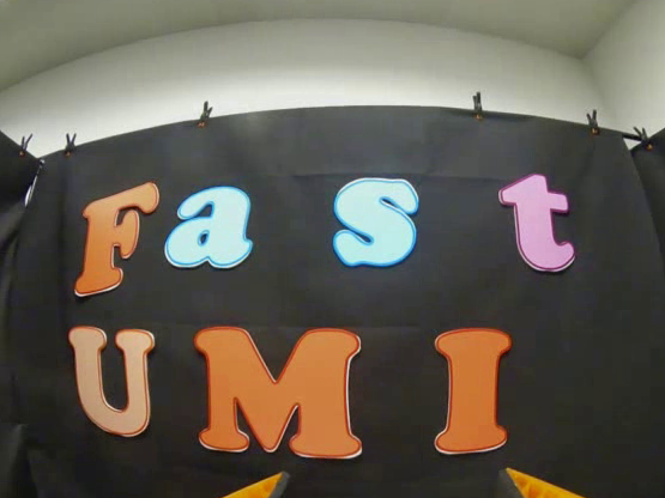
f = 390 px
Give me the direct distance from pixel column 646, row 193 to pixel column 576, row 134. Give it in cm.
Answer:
27.6 centimeters
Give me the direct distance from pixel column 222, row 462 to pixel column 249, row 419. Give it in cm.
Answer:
13.4 centimeters
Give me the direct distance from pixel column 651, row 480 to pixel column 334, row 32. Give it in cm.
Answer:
284.8 centimeters
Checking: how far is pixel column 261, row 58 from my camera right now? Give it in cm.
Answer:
207.8 centimeters
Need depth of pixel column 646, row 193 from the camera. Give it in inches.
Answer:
33.1 inches
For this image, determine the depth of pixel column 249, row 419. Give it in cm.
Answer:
69.9 centimeters
